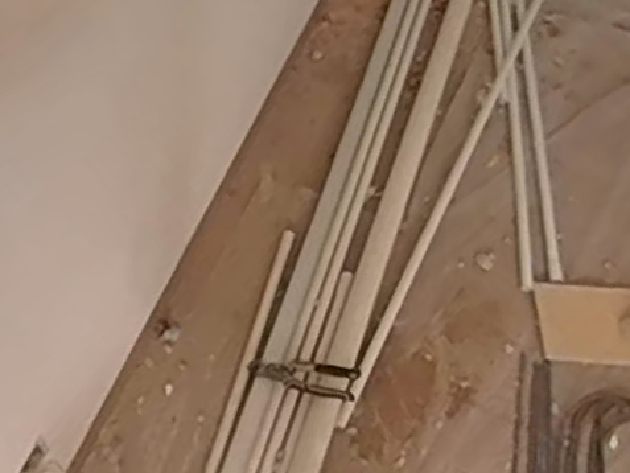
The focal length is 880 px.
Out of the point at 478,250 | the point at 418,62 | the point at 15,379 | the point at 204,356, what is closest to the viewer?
the point at 15,379

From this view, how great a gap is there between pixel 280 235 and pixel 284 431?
38.1 cm

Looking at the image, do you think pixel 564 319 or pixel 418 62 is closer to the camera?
pixel 564 319

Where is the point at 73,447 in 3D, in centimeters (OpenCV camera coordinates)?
(-34.0, 29.5, 124.5)

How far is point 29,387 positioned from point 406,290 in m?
0.790

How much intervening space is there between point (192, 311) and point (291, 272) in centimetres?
20.1

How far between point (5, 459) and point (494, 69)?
1316mm

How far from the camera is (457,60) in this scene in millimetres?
1990

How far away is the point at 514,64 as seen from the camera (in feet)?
6.476

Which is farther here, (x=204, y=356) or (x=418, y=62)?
(x=418, y=62)

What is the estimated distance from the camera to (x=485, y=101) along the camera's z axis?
6.358 ft

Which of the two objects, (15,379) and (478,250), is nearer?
(15,379)

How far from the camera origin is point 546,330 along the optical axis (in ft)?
5.645

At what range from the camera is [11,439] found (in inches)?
46.32

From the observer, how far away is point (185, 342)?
1.625m

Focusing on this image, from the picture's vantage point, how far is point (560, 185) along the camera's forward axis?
6.005ft

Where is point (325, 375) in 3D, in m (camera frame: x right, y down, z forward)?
(0.015, 0.238, 1.575)

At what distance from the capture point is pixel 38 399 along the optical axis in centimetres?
120.8

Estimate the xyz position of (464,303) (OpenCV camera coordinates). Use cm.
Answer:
(27.7, 12.2, 173.5)

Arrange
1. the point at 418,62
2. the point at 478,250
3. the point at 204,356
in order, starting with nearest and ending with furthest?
the point at 204,356 < the point at 478,250 < the point at 418,62

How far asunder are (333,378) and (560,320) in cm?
45.6

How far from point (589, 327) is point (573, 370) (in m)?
0.088

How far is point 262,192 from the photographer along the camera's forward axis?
178.7 centimetres
